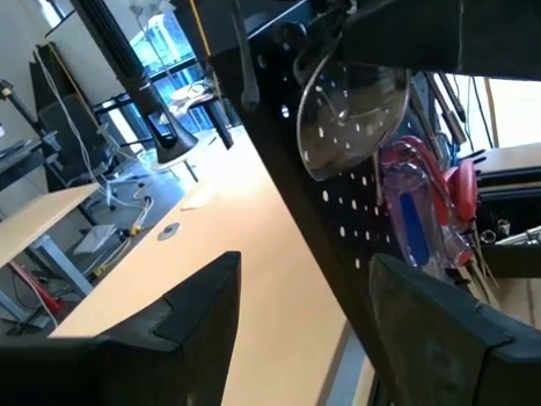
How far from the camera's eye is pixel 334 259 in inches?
7.29

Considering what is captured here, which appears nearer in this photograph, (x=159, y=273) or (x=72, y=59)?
(x=159, y=273)

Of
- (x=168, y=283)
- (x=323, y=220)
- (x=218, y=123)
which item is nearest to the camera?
(x=323, y=220)

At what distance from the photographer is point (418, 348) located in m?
0.076

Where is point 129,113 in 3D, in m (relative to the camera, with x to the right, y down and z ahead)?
(-1.475, -0.935, 3.872)

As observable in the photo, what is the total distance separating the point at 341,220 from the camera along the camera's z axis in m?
0.186

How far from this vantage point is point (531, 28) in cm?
11.8

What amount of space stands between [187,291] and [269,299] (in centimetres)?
61.5

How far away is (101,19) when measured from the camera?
1.646 metres

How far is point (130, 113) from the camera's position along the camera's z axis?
12.709 feet

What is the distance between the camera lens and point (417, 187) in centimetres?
22.6

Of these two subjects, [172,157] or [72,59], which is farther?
[72,59]

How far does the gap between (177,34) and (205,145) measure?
2223mm

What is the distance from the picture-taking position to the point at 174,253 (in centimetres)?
96.0

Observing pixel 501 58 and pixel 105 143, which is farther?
pixel 105 143

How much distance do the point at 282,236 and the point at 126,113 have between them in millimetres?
3558

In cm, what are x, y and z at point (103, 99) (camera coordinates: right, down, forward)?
(-173.9, -107.9, 385.7)

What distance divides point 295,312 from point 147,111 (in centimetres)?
157.3

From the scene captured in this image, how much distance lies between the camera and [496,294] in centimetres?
49.3

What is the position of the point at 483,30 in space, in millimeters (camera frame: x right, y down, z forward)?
(68, -55, 120)

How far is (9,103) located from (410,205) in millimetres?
3231

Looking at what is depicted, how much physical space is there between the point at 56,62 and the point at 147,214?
1.983 metres

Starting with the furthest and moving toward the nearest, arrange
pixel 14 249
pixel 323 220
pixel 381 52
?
pixel 14 249 > pixel 323 220 > pixel 381 52
